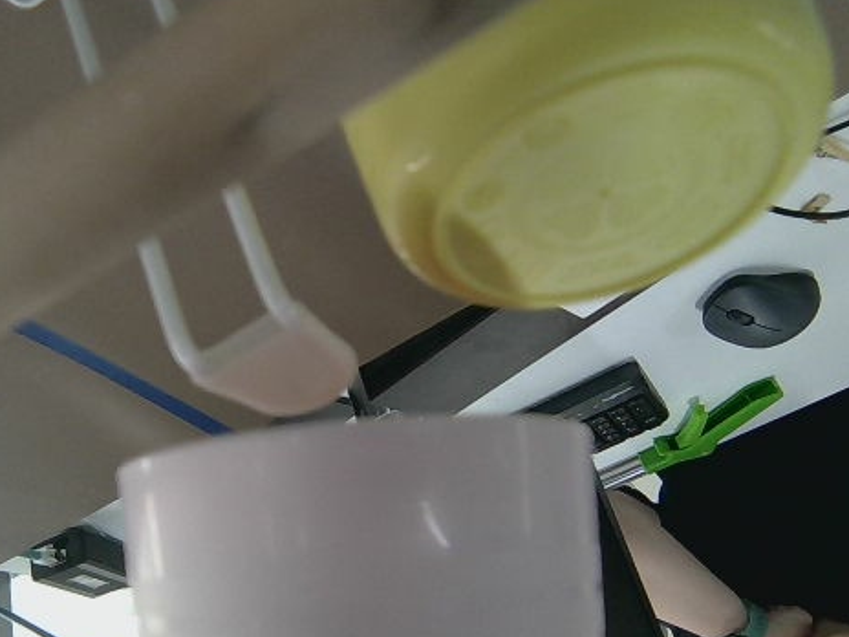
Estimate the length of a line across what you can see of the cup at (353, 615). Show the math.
Physical size ≈ 6.0 cm
Edge pixels: (139, 626), (601, 604)
Apparent size = √((601 - 139)² + (626 - 604)²) = 463 px
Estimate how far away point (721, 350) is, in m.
0.770
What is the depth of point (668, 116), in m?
0.097
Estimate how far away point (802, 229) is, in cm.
62.9
